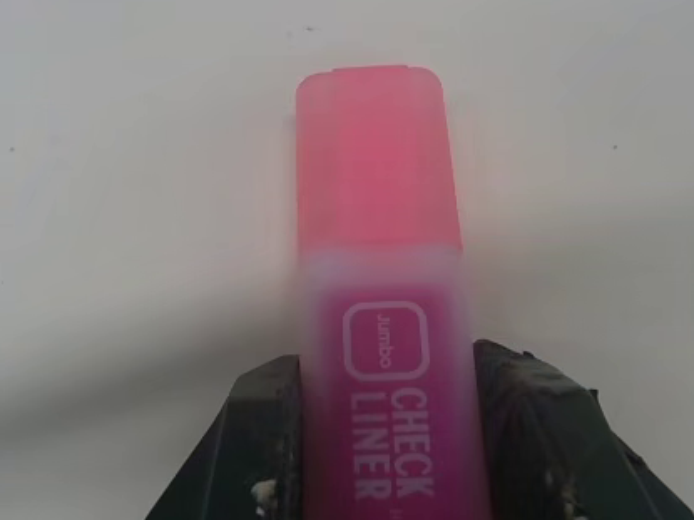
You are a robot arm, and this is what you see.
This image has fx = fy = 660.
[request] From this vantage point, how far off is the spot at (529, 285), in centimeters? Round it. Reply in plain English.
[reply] Relative to the camera, the spot at (529, 285) sits at a depth of 11 cm.
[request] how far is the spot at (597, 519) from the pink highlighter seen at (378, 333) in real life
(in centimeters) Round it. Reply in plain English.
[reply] In the real scene, the pink highlighter seen at (378, 333) and the spot at (597, 519) are separated by 4 cm, point to point.
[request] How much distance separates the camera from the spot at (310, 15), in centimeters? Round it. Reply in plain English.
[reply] In this image, the depth of the spot at (310, 15) is roughly 13 cm.
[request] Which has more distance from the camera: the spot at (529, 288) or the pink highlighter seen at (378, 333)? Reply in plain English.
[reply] Of the pair the pink highlighter seen at (378, 333) and the spot at (529, 288), the one farther out is the spot at (529, 288).
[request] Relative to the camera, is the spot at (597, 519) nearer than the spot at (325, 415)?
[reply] Yes.
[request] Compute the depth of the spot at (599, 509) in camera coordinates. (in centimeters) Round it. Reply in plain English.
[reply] The camera is separated from the spot at (599, 509) by 6 cm.
